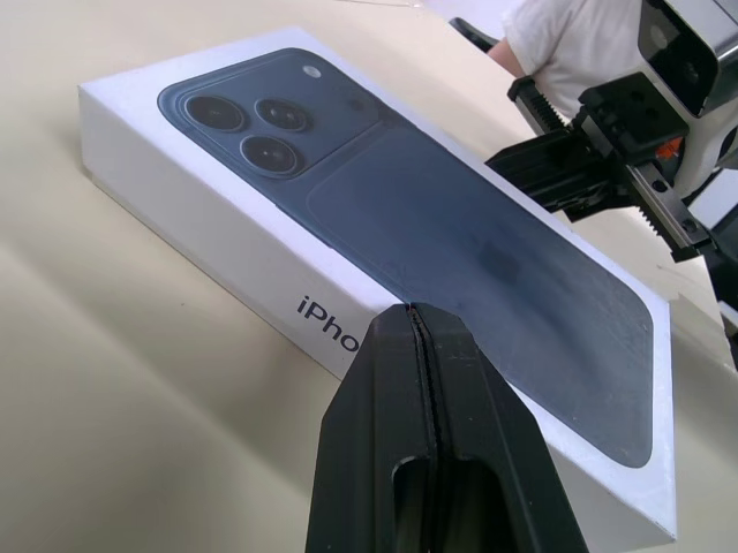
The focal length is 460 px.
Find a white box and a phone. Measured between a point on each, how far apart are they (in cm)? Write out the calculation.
White box: pixel (578, 325), depth ≈ 13.5 cm
Phone: pixel (306, 137), depth ≈ 13.4 cm
Gap across the image ≈ 9.8 cm
Depth gap = 13.5 − 13.4 = 0.1 cm
Distance = √(gap across the image² + depth gap²) = √(9.8² + 0.1²) = 9.8 cm
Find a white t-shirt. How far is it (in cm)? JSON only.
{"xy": [574, 45], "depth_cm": 79.0}
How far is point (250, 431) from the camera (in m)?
0.100
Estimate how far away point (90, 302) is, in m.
0.100
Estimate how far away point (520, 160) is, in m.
0.207
